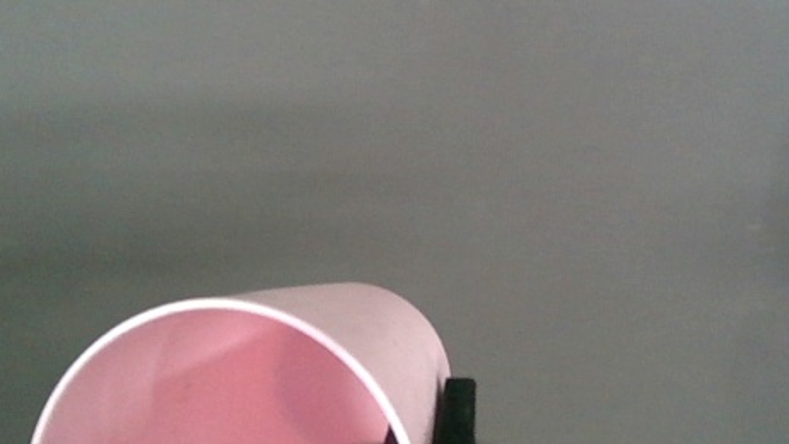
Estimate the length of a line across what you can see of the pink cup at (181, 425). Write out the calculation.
Physical size ≈ 8.0 cm
Opposite edges: (33, 434), (433, 411)
Size in pixels = √((433 - 33)² + (434 - 411)²) = 401 px
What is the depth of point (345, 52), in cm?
48.9
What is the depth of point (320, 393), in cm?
21.4
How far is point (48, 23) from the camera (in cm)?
48.4
